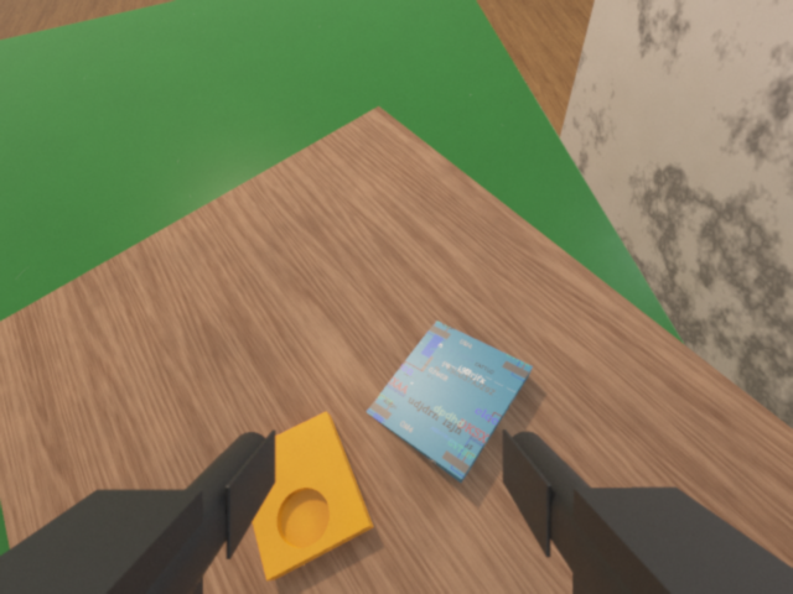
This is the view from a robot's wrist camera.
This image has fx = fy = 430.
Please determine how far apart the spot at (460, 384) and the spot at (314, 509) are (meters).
0.109
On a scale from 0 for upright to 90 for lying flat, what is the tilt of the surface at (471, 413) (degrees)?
78
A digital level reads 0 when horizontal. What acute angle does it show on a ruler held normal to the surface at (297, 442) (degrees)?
90
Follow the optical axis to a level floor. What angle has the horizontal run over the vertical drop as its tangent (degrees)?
31
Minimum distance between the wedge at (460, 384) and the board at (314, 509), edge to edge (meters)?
0.021
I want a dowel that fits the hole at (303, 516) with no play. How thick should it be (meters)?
0.029
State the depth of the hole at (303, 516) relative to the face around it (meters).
0.007
